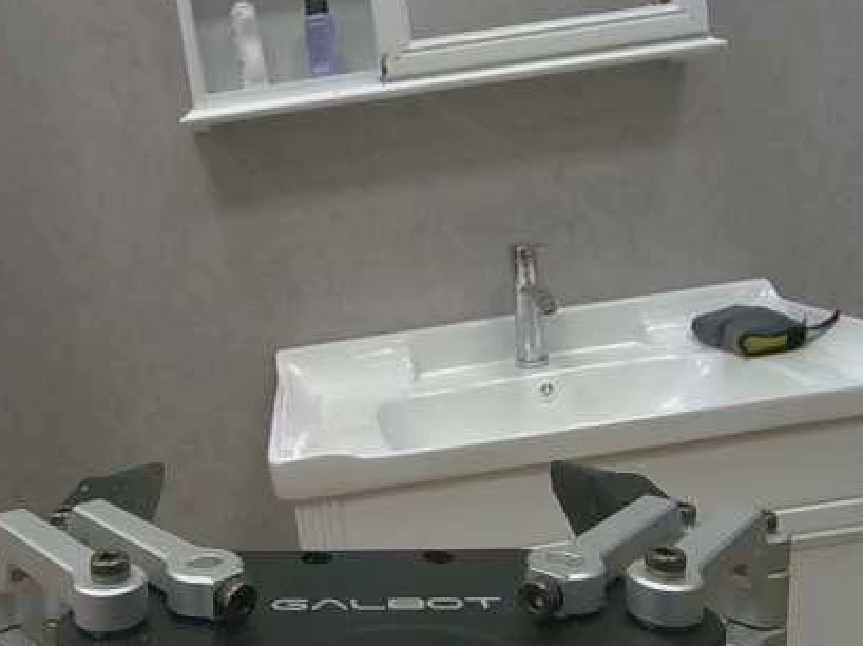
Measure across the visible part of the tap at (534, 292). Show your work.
Physical size: about 19.0 cm
Edges: (532, 243), (538, 365)
Apparent size = sqrt((538 - 532)^2 + (365 - 243)^2) = 122 px
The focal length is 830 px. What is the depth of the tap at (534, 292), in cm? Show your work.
Distance from the camera = focal length * physical size / apparent size = 830 * 19.0 / 122 = 129.3 cm
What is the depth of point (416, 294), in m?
1.33
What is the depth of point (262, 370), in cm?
134.2
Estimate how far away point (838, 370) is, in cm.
104.5
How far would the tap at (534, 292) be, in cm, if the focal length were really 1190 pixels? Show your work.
Distance from the camera = focal length * physical size / apparent size = 1190 * 19.0 / 122 = 185.3 cm
